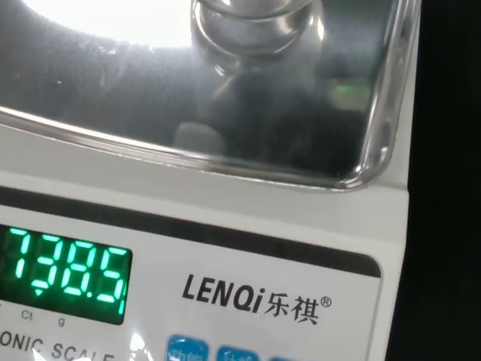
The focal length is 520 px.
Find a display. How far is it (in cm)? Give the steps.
Location: (51, 272)
Endpoints: (20, 303), (34, 232)
Size in the image = √((34 − 20)² + (303 − 232)²) = 72 px
Real size ≈ 2.5 cm
Distance = focal length × real size ÷ size in the image = 520 × 2.5 ÷ 72 = 18.1 cm
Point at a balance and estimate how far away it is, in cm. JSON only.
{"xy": [195, 201], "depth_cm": 16.6}
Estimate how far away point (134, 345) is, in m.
0.171
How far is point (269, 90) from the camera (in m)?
0.163
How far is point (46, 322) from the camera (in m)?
0.176
